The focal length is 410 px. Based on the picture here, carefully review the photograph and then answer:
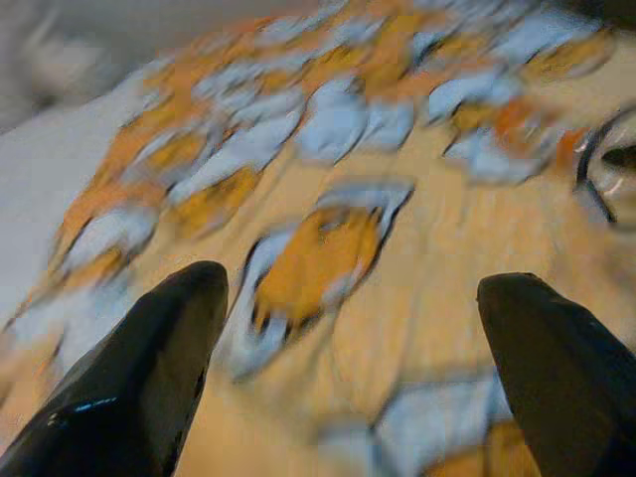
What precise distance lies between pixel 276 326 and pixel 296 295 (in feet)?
0.108

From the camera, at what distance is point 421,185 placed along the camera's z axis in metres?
0.431

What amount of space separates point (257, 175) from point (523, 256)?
32.8cm

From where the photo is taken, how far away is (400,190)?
431mm

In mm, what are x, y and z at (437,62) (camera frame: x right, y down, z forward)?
(187, -286, 649)

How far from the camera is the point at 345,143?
52.2 cm

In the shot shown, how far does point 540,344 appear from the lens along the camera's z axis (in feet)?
0.249

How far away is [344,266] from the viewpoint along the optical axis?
1.205ft

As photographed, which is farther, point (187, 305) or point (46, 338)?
point (46, 338)

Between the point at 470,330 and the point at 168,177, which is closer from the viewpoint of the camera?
the point at 470,330

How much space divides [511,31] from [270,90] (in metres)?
0.426

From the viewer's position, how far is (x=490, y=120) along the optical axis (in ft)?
1.571

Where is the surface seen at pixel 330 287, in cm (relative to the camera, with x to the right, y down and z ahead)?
(0.8, 4.1, 35.4)

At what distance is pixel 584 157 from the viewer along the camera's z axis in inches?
14.60

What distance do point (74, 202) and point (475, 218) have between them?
0.556 m

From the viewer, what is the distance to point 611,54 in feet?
1.781

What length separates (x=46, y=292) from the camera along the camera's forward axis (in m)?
0.459

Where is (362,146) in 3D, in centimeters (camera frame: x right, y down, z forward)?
(5.1, -11.6, 50.6)

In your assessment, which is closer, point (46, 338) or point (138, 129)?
point (46, 338)

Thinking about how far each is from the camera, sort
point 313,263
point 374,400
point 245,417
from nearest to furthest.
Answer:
point 245,417, point 374,400, point 313,263

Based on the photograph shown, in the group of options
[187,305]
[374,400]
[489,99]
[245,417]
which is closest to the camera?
[187,305]

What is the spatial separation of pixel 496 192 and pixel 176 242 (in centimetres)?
34.8

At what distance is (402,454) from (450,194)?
248 millimetres
